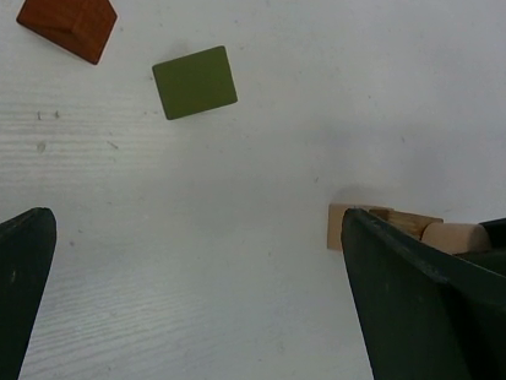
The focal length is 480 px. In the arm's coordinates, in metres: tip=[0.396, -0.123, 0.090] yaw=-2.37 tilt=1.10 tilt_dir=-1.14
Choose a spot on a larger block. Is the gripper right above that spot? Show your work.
Larger block: at (66, 9)
Spot straight below the gripper: (93, 239)
Offset right in the picture: about -0.025 m
Offset up in the picture: about 0.098 m
Picture right, in the arm's axes = (cos(yaw), sin(yaw)) = (cos(-2.37), sin(-2.37)) = (-0.717, -0.697)
Picture up, in the arm's axes = (-sin(yaw), cos(yaw)) = (0.697, -0.717)
Move = offset right * picture right + offset up * picture up = -0.025 * (-0.717, -0.697) + 0.098 * (0.697, -0.717) = (0.086, -0.053) m
Goal = tip + move = (0.396, -0.123) + (0.086, -0.053) = (0.482, -0.176) m
Distance to move = sqrt(0.086^2 + (-0.053)^2) = 0.101 m
Lined up (within 0.02 m)? 0.101 >= 0.02, so no
